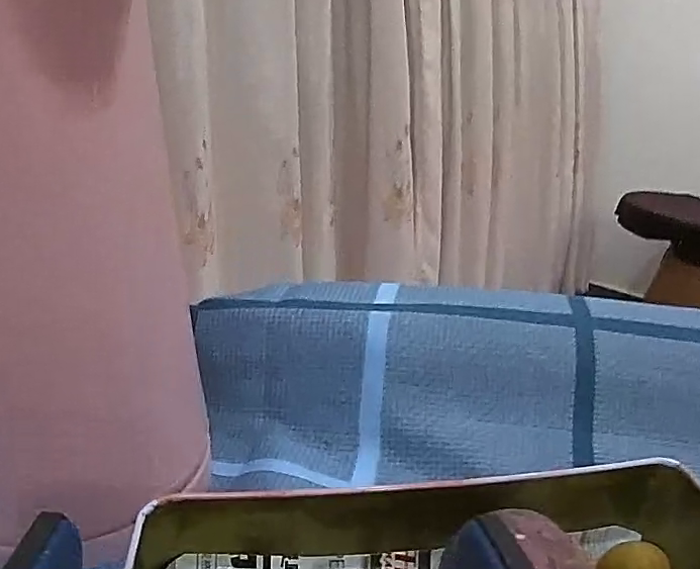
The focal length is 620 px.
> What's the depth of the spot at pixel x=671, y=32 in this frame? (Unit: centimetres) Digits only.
211.1
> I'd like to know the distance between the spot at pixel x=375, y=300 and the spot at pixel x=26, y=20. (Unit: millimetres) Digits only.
220
